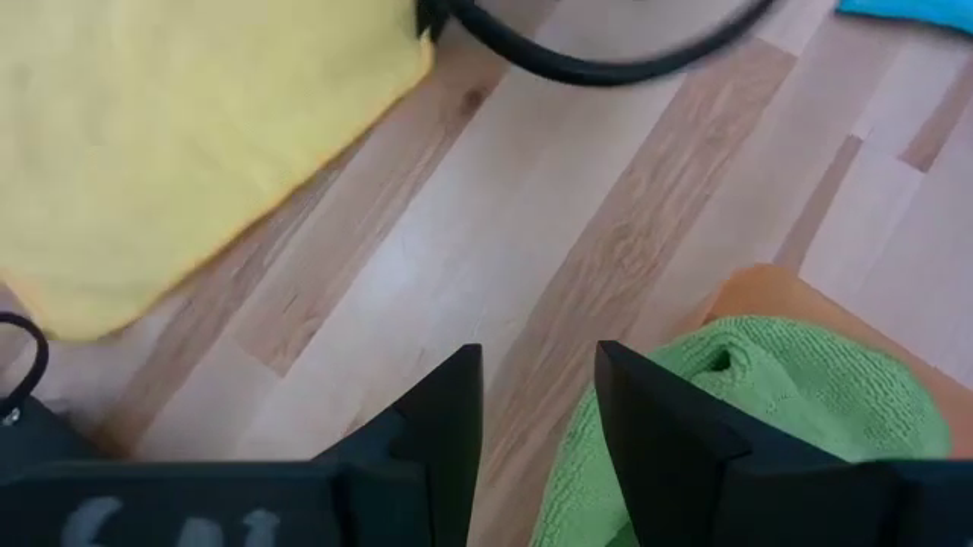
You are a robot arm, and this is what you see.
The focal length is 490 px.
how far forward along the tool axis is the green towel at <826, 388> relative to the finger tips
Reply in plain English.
Roughly 2.3 inches.
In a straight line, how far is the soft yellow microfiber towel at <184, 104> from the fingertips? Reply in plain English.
Approximately 11.5 inches.
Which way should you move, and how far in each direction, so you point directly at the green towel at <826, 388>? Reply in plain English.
Translate 4.5 inches right and 1.7 inches down.
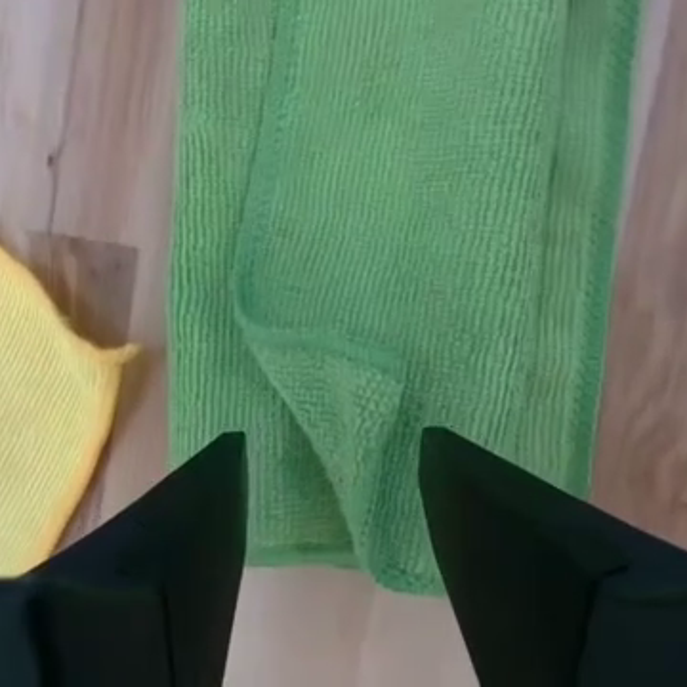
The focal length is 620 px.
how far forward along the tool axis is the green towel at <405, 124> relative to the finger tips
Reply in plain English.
Roughly 3.0 inches.
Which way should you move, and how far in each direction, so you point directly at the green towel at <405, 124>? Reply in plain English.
Translate 1.0 inches right and 2.2 inches up.
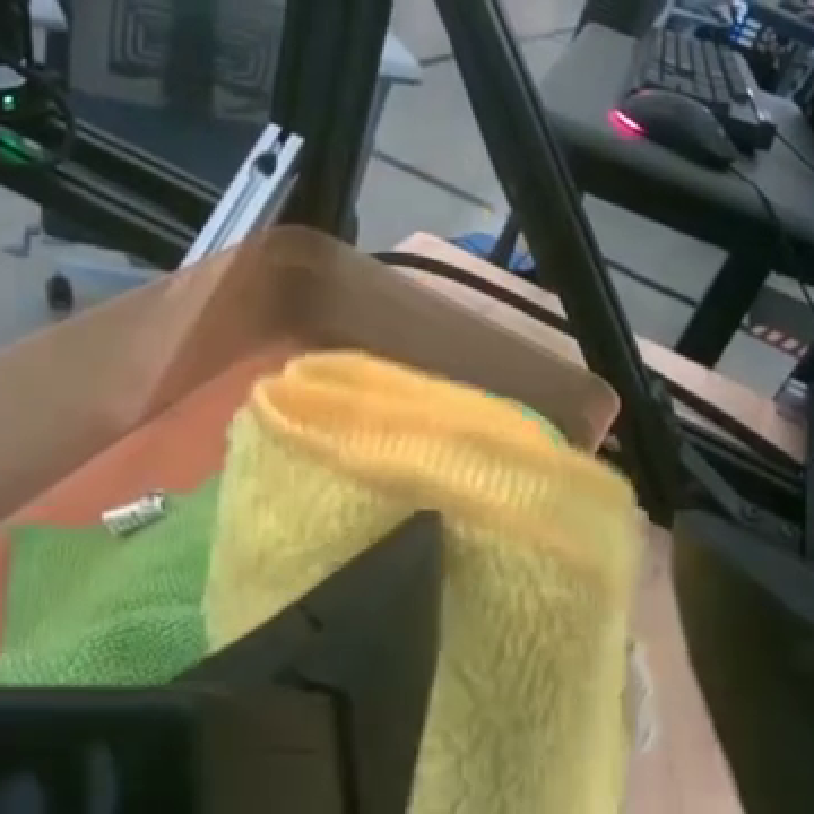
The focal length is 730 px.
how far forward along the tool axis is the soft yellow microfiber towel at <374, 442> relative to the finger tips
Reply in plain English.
Roughly 0.4 inches.
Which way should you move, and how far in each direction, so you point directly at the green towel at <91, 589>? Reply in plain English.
Translate 5.7 inches left and 3.4 inches down.
